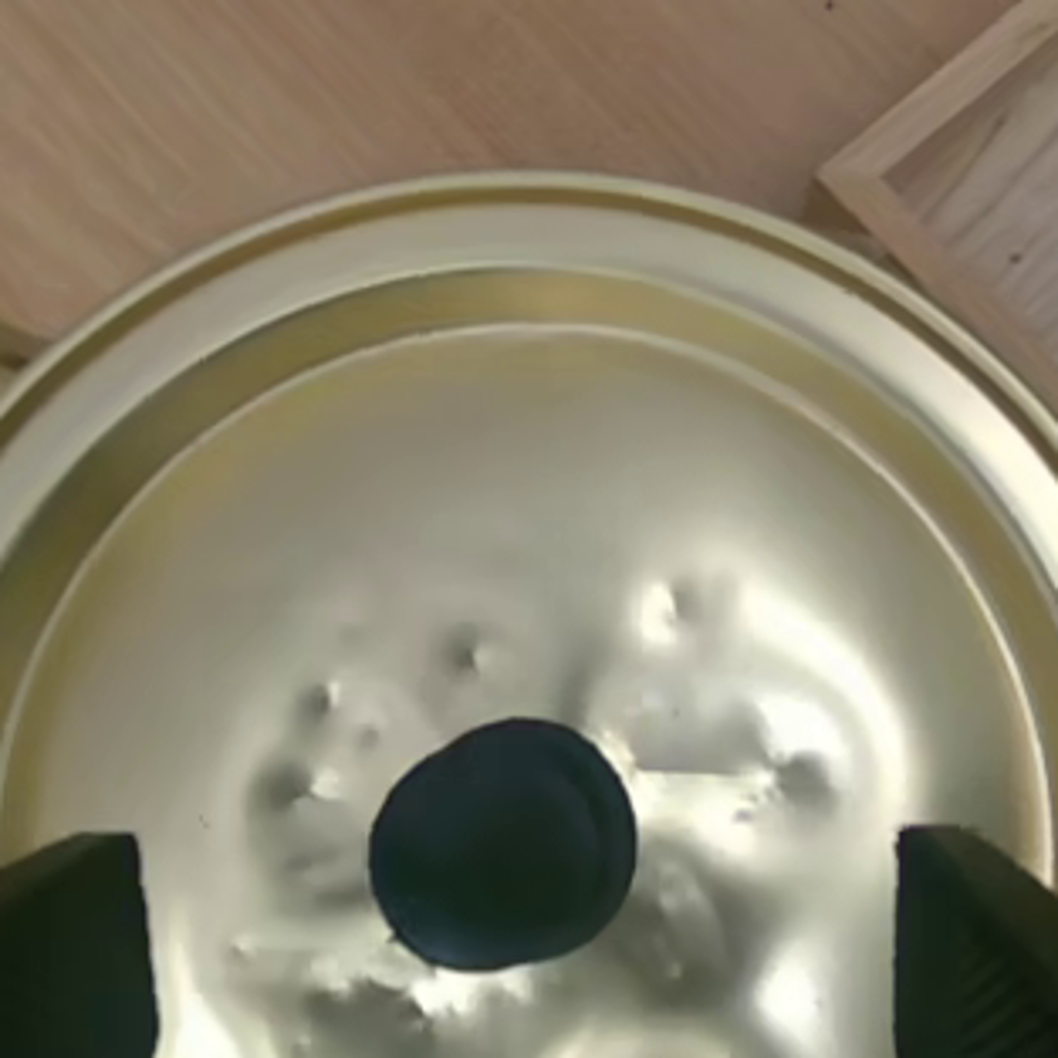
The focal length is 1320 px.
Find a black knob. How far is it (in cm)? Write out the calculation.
Location: (501, 843)
Edge pixels: (473, 731), (530, 960)
Apparent size = √((530 − 473)² + (960 − 731)²) = 236 px
Actual size ≈ 2.4 cm
Distance = focal length × actual size ÷ apparent size = 1320 × 2.4 ÷ 236 = 13.4 cm
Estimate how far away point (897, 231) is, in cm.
22.0
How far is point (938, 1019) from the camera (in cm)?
10.4
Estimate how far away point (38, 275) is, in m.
0.248
